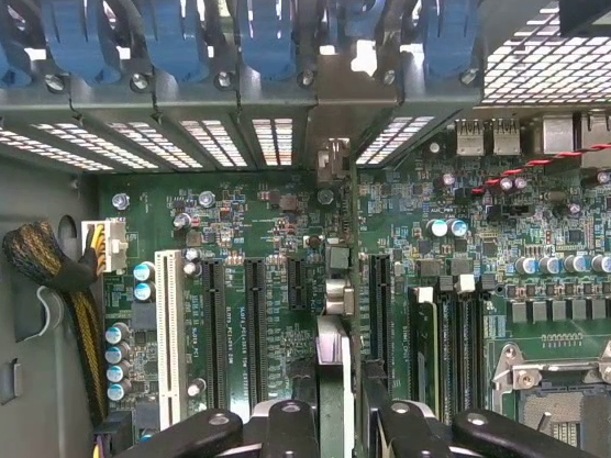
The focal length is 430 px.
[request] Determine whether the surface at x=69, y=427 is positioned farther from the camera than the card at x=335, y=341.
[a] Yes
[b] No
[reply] a
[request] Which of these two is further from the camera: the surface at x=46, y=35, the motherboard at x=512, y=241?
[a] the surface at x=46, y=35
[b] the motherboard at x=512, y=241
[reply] b
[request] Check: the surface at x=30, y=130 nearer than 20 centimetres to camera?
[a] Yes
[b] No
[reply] a
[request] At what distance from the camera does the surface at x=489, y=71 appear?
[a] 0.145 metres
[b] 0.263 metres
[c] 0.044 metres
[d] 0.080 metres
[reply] a
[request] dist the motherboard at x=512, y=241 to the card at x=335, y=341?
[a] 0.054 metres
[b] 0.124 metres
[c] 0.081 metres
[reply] b
